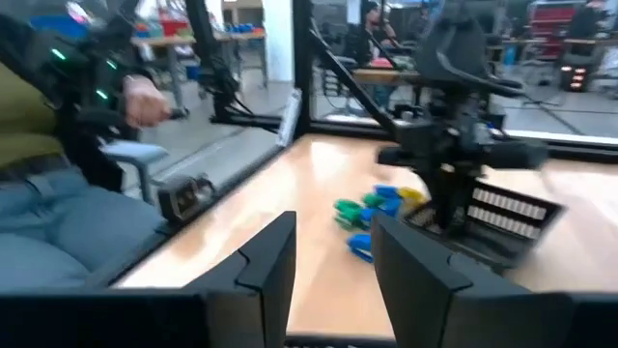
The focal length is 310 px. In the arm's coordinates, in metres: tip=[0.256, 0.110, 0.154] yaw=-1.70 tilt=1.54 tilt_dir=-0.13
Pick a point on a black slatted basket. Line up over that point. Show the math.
Black slatted basket: pixel (509, 217)
Where the gripper would land: below the image
Error right in the image ≈ 0.229 m
Error up in the image ≈ 0.238 m
Image right, in the arm's axes = (cos(yaw), sin(yaw)) = (cos(-1.70), sin(-1.70)) = (-0.129, -0.992)
Image up, in the arm's axes = (-sin(yaw), cos(yaw)) = (0.992, -0.129)
Move = error right * image right + error up * image up = 0.229 * (-0.129, -0.992) + 0.238 * (0.992, -0.129) = (0.207, -0.258) m
Goal = tip + move = (0.256, 0.110) + (0.207, -0.258) = (0.463, -0.148) m
Length of the move = sqrt(0.207^2 + (-0.258)^2) = 0.331 m
Lined up already (within 0.02 m)? 0.331 >= 0.02, so no
